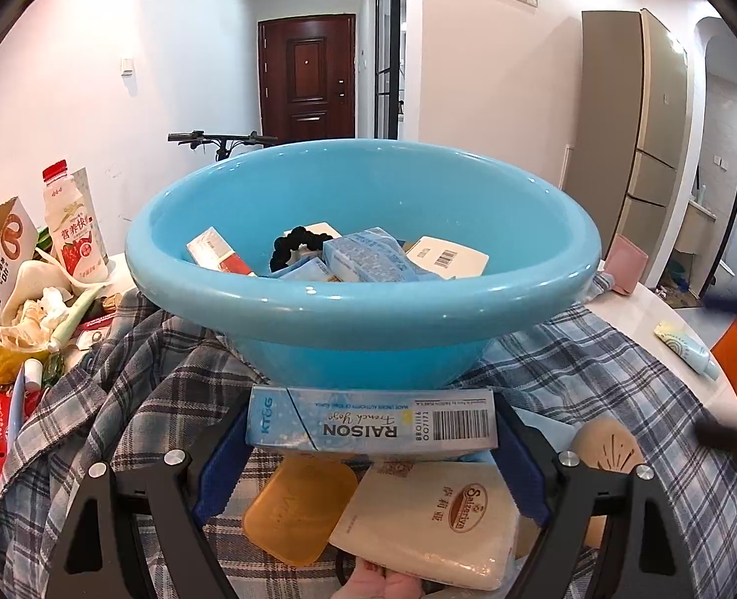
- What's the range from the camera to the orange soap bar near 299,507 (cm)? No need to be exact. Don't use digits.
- Twelve centimetres.
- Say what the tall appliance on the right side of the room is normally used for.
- It is normally used for keeping food cold.
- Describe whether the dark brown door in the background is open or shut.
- Shut.
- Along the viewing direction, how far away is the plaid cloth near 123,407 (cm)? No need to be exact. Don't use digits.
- Fourteen centimetres.
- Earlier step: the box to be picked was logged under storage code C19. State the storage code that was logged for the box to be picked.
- The storage code logged for the box was C19.
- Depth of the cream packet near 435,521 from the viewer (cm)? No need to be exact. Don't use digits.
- Nine centimetres.
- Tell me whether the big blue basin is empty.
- No, there are several items inside it.
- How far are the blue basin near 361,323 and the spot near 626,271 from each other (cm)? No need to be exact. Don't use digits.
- Thirty-nine centimetres.
